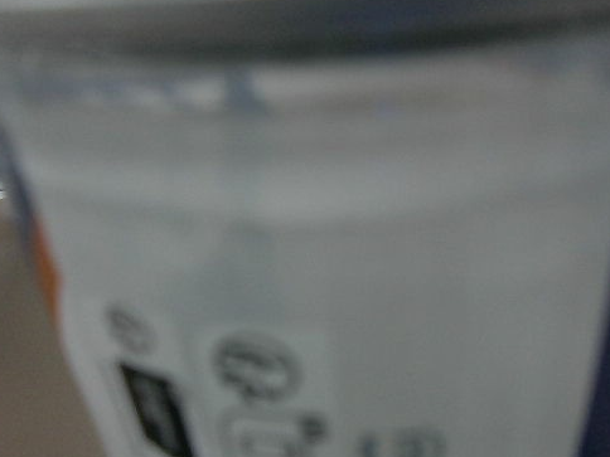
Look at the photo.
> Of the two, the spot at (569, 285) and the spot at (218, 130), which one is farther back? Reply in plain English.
As for the spot at (569, 285) and the spot at (218, 130), the farther away is the spot at (569, 285).
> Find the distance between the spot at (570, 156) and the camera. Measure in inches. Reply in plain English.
The depth of the spot at (570, 156) is 6.8 inches.
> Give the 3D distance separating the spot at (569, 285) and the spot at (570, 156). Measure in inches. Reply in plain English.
The real-world distance between the spot at (569, 285) and the spot at (570, 156) is approximately 1.7 inches.
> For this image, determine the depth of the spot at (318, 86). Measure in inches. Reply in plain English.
Measured from the camera, the spot at (318, 86) is 5.1 inches away.
